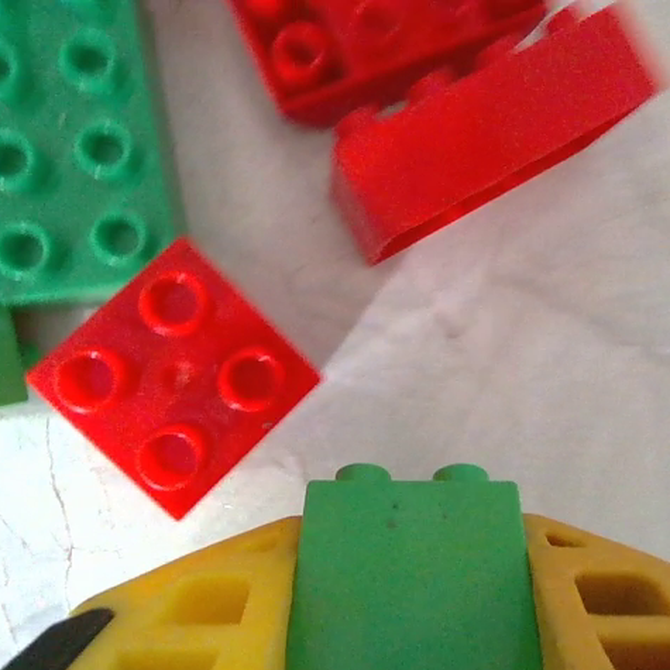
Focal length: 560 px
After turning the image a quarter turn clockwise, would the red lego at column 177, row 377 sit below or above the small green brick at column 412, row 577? Above
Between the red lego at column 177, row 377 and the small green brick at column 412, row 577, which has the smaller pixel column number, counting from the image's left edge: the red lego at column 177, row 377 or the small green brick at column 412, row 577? The red lego
